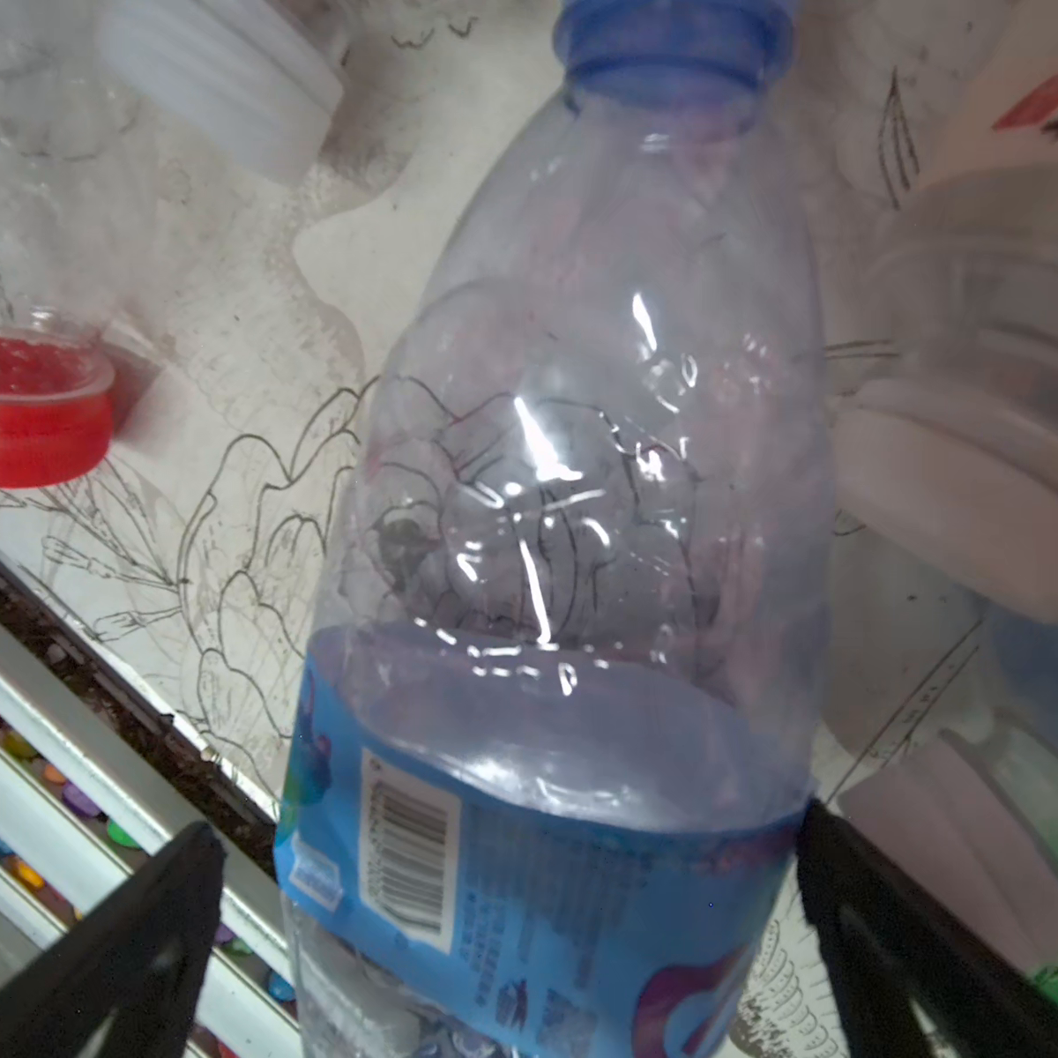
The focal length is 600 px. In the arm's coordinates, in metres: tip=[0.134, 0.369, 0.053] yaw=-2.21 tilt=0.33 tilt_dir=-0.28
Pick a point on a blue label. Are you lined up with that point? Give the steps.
Blue label: at (574, 935)
Spot straight below the gripper: (513, 858)
Offset right in the image ≈ 0.010 m
Offset up in the image ≈ -0.009 m
Image right, in the arm's axes = (cos(yaw), sin(yaw)) = (cos(-2.21), sin(-2.21)) = (-0.597, -0.803)
Image up, in the arm's axes = (-sin(yaw), cos(yaw)) = (0.803, -0.597)
Move = offset right · image right + offset up · image up = 0.010 · (-0.597, -0.803) + (-0.009) · (0.803, -0.597) = (-0.013, -0.003) m
Target = tip + move = (0.134, 0.369) + (-0.013, -0.003) = (0.121, 0.366) m
Length of the move = √((-0.013)² + (-0.003)²) = 0.013 m
Lined up (within 0.02 m)? 0.013 < 0.02, so yes
